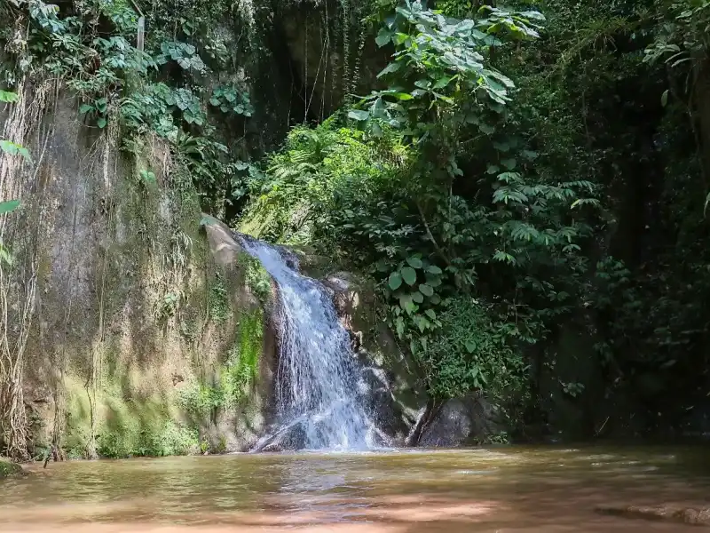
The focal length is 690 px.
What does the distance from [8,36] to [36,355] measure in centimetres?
349

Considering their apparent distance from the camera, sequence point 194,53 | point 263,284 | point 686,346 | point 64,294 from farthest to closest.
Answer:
point 194,53 > point 686,346 > point 263,284 > point 64,294

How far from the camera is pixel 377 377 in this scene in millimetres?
9404

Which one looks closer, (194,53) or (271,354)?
(271,354)

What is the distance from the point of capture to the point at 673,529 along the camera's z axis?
9.70 ft

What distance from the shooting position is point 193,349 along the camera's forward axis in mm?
8390

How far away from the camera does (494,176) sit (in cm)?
1144

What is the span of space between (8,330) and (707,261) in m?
9.53

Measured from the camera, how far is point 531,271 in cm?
1099

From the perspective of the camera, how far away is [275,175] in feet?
43.8

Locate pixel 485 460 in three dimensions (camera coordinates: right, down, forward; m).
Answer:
(1.21, 1.79, 6.39)

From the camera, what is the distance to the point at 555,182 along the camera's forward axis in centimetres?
1141

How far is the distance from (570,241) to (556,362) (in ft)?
6.18

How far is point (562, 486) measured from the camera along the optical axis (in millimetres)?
4424

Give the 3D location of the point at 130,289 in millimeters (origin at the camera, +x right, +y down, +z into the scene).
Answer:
(-2622, 264, 8091)

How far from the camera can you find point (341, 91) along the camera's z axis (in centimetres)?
1542

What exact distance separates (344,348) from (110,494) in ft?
17.5

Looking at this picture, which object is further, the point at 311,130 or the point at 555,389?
the point at 311,130

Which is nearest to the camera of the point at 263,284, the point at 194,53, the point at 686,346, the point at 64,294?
the point at 64,294

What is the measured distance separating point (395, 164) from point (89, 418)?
6900 millimetres

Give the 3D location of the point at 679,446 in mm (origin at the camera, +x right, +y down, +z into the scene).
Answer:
(3673, 2035, 7812)

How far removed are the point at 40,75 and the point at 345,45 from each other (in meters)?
8.33
